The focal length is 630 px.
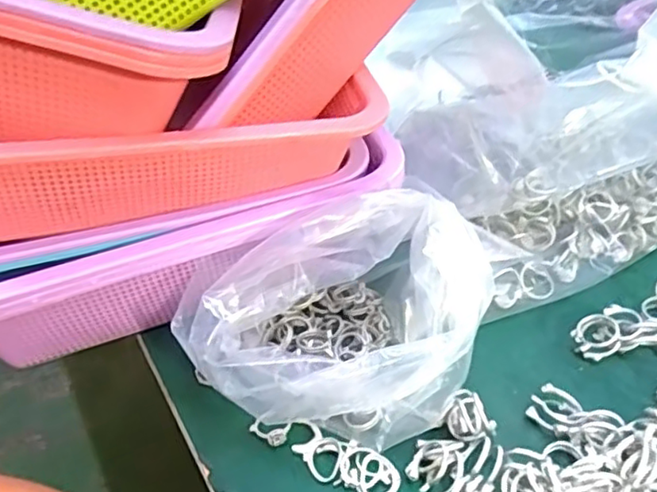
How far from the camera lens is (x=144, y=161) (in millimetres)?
334

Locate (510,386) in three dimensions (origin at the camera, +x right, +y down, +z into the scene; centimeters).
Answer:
(10.6, 8.2, 36.9)

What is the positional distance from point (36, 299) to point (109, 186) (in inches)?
2.78

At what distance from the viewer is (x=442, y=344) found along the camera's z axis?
307 millimetres

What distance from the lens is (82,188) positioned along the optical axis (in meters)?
0.336

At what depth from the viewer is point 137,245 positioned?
0.348 m

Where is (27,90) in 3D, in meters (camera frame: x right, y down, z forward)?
(-0.139, -0.072, 0.291)

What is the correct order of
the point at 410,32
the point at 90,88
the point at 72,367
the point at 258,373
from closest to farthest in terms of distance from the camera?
1. the point at 90,88
2. the point at 258,373
3. the point at 410,32
4. the point at 72,367

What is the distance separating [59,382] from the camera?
1291mm

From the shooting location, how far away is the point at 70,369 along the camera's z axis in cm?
129.2

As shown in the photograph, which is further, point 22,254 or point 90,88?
point 22,254

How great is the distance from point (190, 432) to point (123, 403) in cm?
100.0

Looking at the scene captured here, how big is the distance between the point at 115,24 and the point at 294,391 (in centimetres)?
18.4

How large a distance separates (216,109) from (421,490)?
0.725ft

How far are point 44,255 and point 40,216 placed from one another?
23 mm

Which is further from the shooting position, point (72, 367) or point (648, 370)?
point (72, 367)

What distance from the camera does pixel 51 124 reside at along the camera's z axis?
0.987 feet

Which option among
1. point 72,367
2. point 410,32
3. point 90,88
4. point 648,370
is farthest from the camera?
point 72,367

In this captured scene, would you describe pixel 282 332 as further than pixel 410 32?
No

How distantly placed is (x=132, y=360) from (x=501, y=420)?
41.44 inches

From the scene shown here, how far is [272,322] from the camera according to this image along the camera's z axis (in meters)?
0.391

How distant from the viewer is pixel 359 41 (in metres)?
0.371

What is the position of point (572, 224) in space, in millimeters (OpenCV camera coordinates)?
(171, -15, 442)
